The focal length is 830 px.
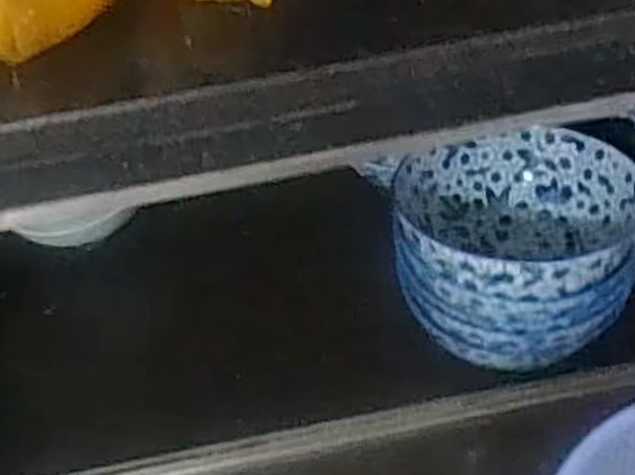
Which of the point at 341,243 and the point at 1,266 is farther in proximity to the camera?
the point at 341,243

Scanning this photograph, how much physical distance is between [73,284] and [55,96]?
0.40 m

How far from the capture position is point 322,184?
979mm

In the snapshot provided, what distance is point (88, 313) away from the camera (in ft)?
2.83

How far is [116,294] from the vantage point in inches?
34.78

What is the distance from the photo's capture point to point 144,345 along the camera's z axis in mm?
893

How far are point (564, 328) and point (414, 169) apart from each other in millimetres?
186

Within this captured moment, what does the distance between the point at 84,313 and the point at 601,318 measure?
510 millimetres

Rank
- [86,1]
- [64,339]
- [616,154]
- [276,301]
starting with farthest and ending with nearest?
[276,301] > [64,339] > [616,154] > [86,1]

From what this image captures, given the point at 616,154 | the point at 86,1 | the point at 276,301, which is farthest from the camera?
the point at 276,301

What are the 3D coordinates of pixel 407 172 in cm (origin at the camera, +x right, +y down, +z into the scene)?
(7.6, -5.5, 70.2)

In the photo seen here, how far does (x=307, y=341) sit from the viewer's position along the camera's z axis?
0.98m

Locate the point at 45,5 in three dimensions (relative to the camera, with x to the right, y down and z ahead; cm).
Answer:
(-14.3, -12.2, 44.0)

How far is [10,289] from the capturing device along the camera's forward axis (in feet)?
2.68

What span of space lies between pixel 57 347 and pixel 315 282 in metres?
0.30

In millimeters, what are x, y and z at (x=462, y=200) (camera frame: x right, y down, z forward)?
(132, -34, 753)

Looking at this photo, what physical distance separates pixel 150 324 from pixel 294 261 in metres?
0.18

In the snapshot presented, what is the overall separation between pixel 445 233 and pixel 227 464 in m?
0.29

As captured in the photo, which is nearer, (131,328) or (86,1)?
(86,1)

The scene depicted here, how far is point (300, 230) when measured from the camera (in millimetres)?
973

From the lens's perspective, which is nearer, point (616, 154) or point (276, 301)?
point (616, 154)

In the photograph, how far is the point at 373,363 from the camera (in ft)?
3.30

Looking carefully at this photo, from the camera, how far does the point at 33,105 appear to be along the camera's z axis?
0.48m
